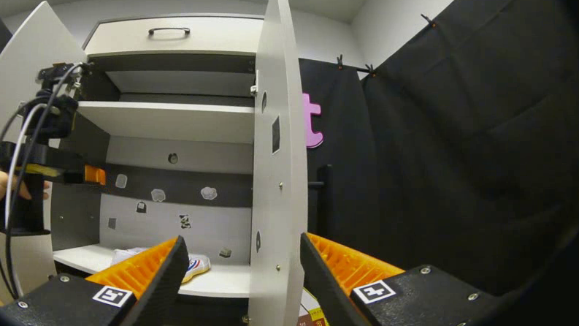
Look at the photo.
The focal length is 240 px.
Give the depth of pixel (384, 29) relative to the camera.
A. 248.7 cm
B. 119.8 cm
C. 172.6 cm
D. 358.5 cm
C.
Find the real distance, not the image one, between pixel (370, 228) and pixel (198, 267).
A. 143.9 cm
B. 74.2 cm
B.
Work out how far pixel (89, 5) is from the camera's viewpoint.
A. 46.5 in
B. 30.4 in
A.
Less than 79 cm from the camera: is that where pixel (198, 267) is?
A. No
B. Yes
B.
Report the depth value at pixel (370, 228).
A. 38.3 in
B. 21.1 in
A.
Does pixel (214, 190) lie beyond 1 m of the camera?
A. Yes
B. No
B.
